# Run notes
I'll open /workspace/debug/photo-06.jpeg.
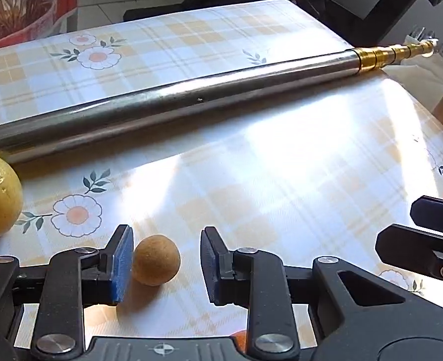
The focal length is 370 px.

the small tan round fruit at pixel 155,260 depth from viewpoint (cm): 18.5
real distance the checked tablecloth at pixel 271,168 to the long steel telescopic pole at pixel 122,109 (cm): 11.6
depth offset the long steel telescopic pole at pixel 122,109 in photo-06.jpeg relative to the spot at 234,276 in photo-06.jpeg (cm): 12.9
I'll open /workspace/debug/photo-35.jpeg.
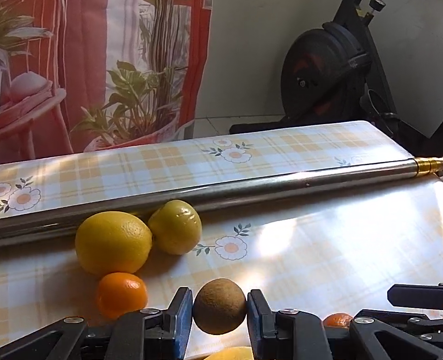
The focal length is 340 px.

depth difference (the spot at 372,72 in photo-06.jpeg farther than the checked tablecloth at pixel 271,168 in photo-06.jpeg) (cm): 14.8
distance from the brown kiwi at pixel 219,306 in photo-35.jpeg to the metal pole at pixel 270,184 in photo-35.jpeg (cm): 24.3
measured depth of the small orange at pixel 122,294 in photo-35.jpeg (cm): 23.0
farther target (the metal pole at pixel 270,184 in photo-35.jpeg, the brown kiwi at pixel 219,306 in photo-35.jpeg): metal pole
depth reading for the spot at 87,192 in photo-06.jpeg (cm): 22.1
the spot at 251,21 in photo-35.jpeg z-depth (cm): 135.0
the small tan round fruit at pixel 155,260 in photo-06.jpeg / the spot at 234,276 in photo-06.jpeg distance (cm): 8.6
